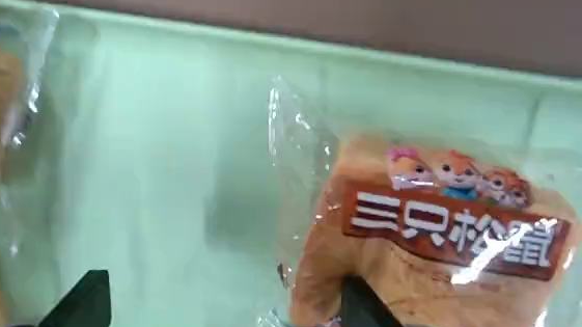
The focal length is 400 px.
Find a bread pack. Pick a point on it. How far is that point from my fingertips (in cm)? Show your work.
Where the fingertips would meet: pixel (230, 277), depth: about 15.6 cm
Bread pack: pixel (465, 247), depth: about 13.0 cm
Ahead = object depth - fingertip depth = 13.0 - 15.6 = -2.6 cm
Right of the fingertips: about 7.8 cm
Down from the fingertips: about -1.8 cm
Total distance = sqrt(ahead^2 + right^2 + down^2) = sqrt((-2.6)^2 + 7.8^2 + (-1.8)^2) = 8.4 cm
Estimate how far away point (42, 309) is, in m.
0.21
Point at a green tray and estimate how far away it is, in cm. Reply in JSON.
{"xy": [149, 151], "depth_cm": 18.4}
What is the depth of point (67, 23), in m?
0.18
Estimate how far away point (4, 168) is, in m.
0.20
